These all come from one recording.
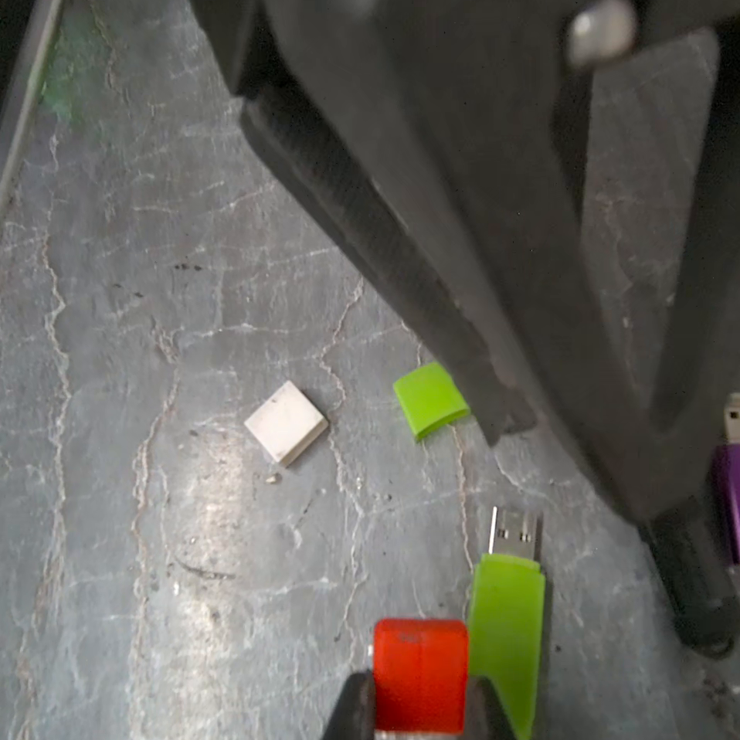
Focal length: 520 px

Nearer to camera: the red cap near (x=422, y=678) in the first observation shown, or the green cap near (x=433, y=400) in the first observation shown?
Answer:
The red cap, by the look of it.
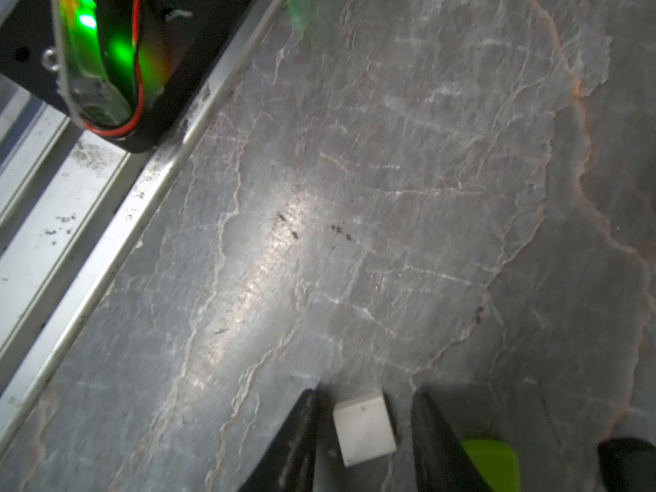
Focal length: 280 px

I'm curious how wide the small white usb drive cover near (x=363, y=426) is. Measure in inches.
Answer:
About 0.7 inches across.
